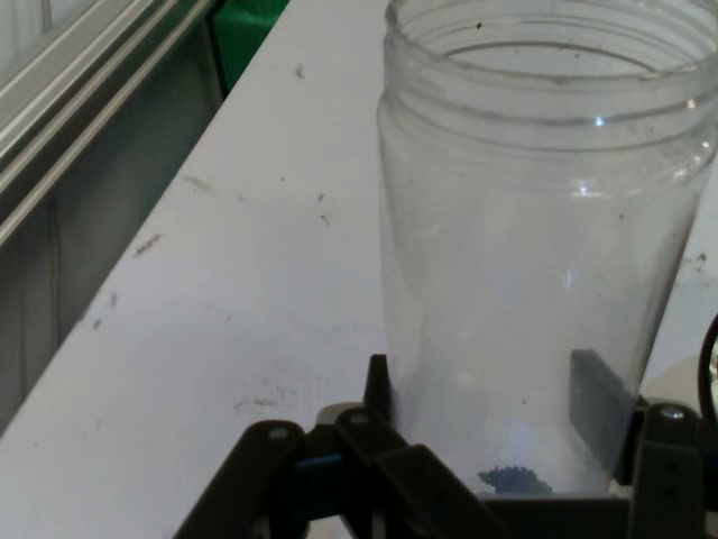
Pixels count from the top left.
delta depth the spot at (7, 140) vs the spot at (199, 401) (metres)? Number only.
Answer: 0.165
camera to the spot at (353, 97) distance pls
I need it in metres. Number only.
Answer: 0.467
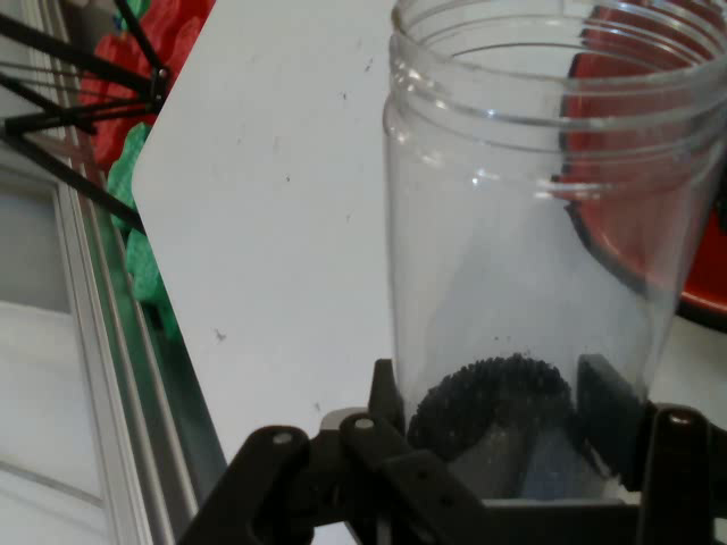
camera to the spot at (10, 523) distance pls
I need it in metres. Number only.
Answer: 0.586
